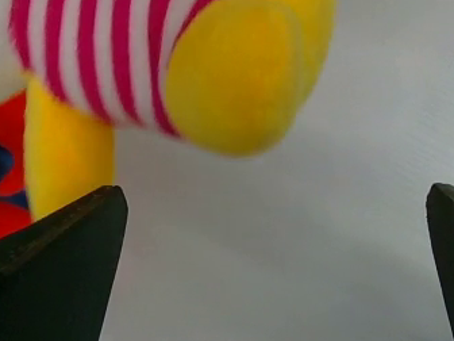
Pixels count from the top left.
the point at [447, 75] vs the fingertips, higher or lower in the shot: higher
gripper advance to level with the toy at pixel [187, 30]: 1.3 centimetres
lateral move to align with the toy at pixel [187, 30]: 2.0 centimetres left
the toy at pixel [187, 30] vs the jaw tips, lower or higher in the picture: higher
